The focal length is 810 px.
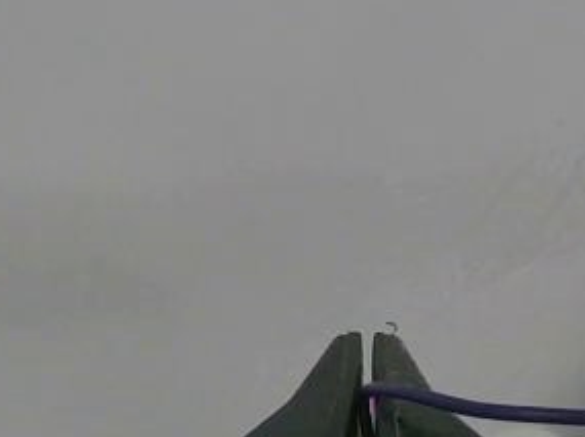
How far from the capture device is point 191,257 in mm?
376

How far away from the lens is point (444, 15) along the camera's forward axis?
426 millimetres

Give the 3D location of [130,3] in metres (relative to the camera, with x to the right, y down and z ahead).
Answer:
(-0.064, -0.083, 0.325)

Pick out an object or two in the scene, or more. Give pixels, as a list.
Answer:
- purple strand [534,411]

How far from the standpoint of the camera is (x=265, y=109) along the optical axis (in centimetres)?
37.6

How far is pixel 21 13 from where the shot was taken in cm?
30.2

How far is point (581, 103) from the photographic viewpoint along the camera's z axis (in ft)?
1.718

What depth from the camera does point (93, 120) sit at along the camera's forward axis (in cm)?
32.9

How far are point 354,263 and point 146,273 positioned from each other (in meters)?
0.124

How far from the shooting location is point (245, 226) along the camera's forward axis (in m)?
0.389

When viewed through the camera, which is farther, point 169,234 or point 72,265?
point 169,234

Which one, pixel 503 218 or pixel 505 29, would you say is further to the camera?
pixel 503 218

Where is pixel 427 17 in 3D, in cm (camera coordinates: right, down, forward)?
(6.8, -10.4, 42.0)

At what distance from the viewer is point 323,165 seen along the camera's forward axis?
40.7 cm

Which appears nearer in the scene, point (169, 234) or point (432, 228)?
point (169, 234)

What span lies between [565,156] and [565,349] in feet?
0.536

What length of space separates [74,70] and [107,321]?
109 millimetres

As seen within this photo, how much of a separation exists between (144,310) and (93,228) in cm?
4.8
